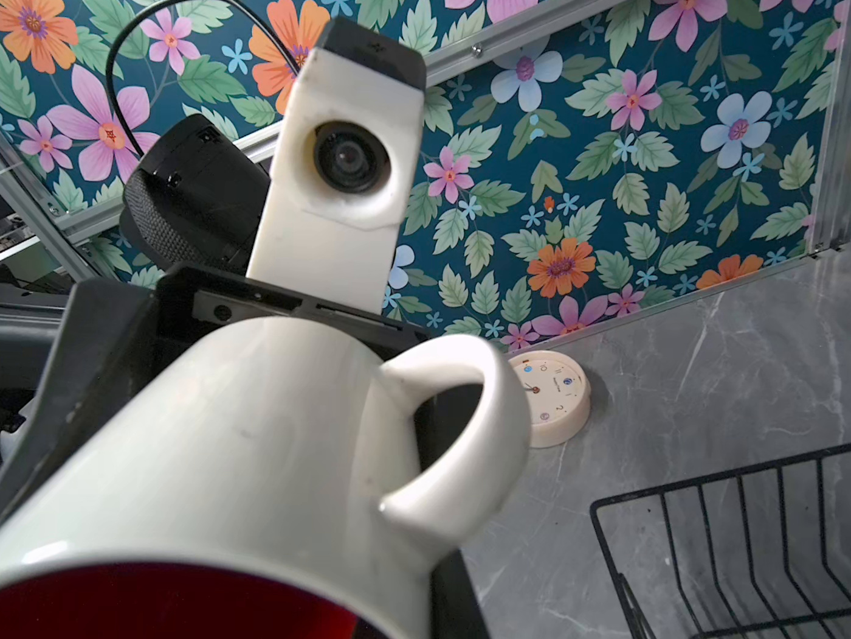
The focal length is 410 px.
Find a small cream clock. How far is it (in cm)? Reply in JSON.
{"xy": [554, 377], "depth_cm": 52.7}
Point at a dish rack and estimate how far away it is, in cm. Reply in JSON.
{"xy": [797, 565], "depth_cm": 32.7}
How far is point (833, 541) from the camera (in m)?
0.331
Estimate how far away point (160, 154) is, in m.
0.186
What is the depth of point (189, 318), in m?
0.146
